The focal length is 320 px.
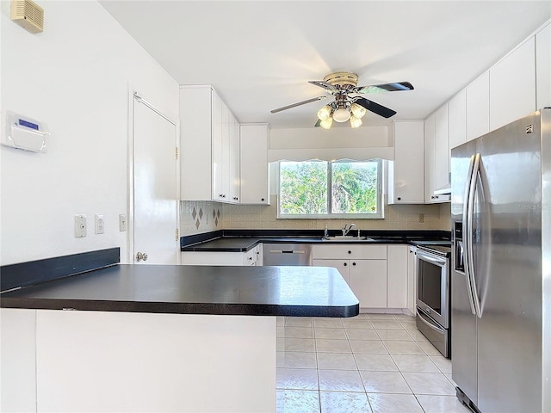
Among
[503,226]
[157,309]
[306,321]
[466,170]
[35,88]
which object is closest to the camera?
[157,309]

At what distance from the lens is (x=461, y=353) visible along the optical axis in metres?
2.08

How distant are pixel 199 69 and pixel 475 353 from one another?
2648mm

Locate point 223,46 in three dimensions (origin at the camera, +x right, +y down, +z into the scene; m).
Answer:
(-0.34, -1.03, 2.06)

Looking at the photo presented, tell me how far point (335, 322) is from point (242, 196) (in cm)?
182

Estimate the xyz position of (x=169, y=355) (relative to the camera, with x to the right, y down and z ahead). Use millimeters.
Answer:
(-386, 543, 1160)

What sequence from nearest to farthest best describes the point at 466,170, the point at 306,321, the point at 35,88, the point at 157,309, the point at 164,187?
the point at 157,309
the point at 35,88
the point at 466,170
the point at 164,187
the point at 306,321

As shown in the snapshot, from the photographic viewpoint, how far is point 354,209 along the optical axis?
4.27 m

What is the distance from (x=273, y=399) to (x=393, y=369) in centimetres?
171

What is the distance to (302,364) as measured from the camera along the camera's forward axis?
8.29 ft

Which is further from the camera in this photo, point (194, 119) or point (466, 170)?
point (194, 119)

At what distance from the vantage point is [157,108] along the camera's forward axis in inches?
90.1

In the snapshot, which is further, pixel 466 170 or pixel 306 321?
pixel 306 321

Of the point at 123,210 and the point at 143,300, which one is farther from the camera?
the point at 123,210

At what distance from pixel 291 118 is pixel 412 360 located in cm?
272

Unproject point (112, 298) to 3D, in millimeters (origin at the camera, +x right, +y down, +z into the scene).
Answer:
(-558, 317, 1092)

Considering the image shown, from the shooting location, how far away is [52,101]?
1348mm

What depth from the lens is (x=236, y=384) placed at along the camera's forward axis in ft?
3.72

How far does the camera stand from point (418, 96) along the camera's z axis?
9.85 feet

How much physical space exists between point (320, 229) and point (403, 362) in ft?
6.49

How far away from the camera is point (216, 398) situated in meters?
1.14

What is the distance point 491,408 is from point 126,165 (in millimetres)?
2446

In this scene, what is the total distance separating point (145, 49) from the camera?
2.09m
